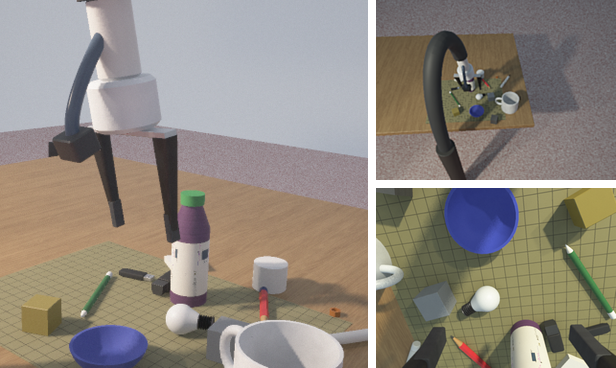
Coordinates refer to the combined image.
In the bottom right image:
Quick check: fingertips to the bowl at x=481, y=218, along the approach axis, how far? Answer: 10.7 centimeters forward.
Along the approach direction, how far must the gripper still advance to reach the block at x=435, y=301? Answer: 9.5 centimeters ahead.
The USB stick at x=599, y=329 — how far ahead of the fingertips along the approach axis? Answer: I'd say 11.0 centimeters.
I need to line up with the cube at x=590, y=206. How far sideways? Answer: It comes to 8.3 centimeters to the right.
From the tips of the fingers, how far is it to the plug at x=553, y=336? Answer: Looks like 15.1 centimeters.
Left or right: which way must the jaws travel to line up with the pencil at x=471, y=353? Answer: I'm going with left.
